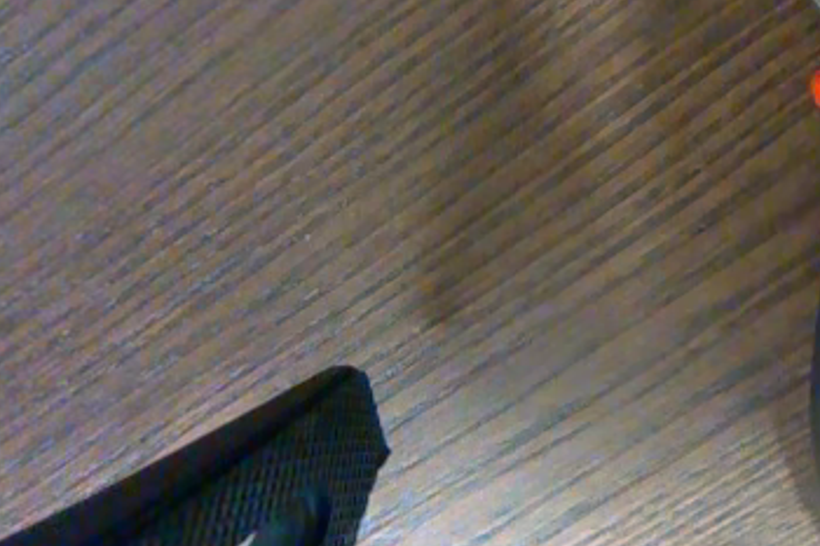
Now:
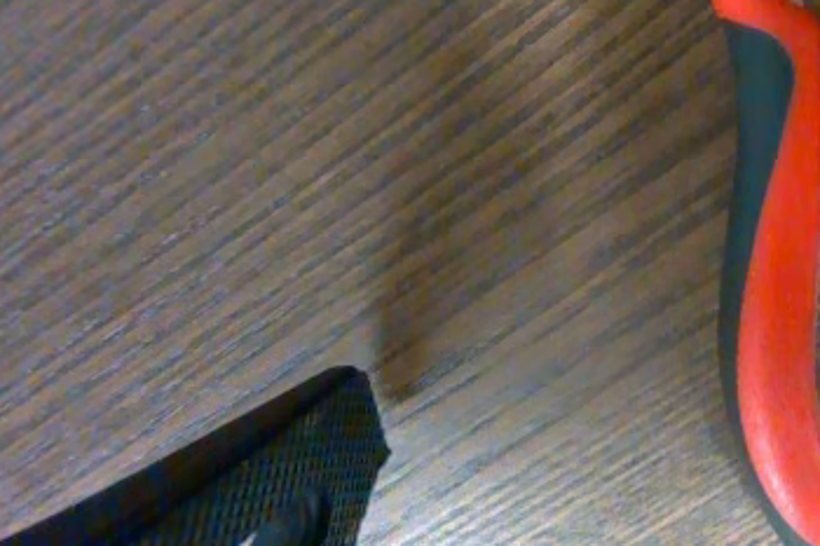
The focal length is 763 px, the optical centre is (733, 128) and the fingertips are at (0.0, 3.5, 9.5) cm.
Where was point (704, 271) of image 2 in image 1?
[796, 332]
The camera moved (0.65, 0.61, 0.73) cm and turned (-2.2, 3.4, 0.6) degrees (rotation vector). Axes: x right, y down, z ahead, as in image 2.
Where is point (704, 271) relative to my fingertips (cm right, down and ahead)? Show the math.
Same point in image 1: (796, 332)
Lens distortion: small
Corrected for the turn = (796, 332) rotated by (2.2, -3.4, -0.6) degrees = (752, 300)
Parallax in x = 752 − 704 = 48 px
Pixels from centre = 752 − 733 = 19 px
Depth = (focal length × move right − pixels from centre × move ahead) / parallax = (763 × 0.65 − 19 × 0.73) / 48 = (495.95 − 13.87) / 48 = 482.08 / 48 = 10.0 cm
Right of the camera = (x − centre x) × depth / focal length = (704 − 733) × 10.0 / 763 = -0.4 cm
Down from the camera = (y − centre y) × depth / focal length = (271 − 128) × 10.0 / 763 = 1.9 cm
From the fingertips = (right, down, depth) − fingertips = (-0.4, 1.9, 10.0) − (0.0, 3.5, 9.5) = (-0.4, -1.6, 0.5) cm
Is that point where the fingertips would close? maybe
